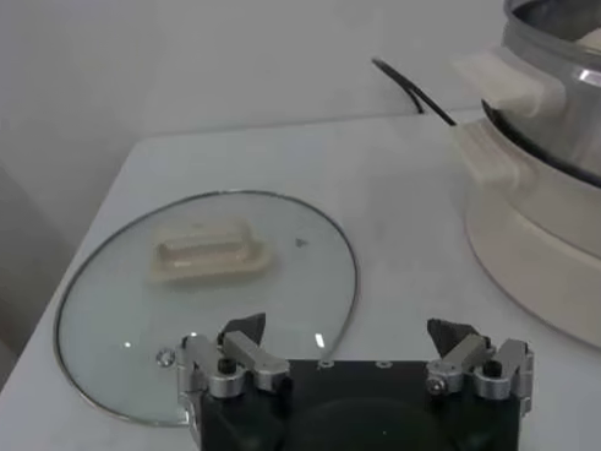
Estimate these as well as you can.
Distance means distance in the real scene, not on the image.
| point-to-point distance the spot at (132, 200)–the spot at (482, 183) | 41.8 cm |
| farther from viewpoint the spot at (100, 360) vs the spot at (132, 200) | the spot at (132, 200) |
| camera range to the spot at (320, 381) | 15.2 cm |
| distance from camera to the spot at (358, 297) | 38.5 cm |
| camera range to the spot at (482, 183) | 30.2 cm |
